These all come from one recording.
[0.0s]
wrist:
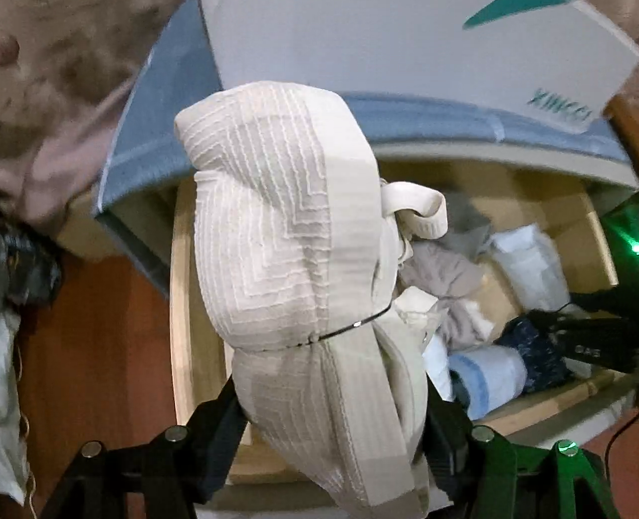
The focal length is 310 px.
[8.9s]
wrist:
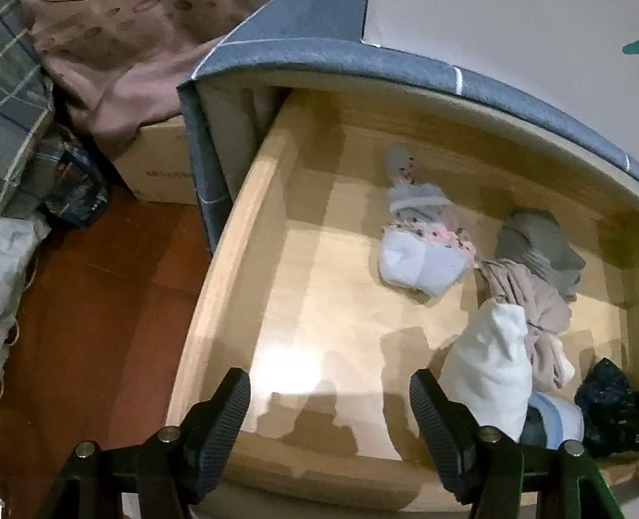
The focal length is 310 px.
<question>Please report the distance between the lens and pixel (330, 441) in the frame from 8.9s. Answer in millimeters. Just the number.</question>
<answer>174</answer>
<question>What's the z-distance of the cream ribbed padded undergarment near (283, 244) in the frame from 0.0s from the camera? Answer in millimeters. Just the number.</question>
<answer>80</answer>
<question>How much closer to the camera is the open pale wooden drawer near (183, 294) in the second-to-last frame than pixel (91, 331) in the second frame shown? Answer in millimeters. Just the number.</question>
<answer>297</answer>
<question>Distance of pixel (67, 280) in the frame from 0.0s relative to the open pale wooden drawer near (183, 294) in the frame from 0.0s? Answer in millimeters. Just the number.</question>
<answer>662</answer>
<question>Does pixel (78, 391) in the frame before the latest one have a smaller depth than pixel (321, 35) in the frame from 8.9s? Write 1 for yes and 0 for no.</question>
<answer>0</answer>
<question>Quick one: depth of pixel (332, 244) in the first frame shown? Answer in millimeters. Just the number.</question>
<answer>77</answer>
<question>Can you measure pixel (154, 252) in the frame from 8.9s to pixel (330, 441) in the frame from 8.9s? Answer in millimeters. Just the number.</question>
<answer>541</answer>
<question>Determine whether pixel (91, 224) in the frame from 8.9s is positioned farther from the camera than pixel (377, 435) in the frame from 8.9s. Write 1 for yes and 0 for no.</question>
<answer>1</answer>
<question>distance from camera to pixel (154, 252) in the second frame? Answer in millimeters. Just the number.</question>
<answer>568</answer>
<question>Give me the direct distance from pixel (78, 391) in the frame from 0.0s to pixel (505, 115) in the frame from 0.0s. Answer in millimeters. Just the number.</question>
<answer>825</answer>
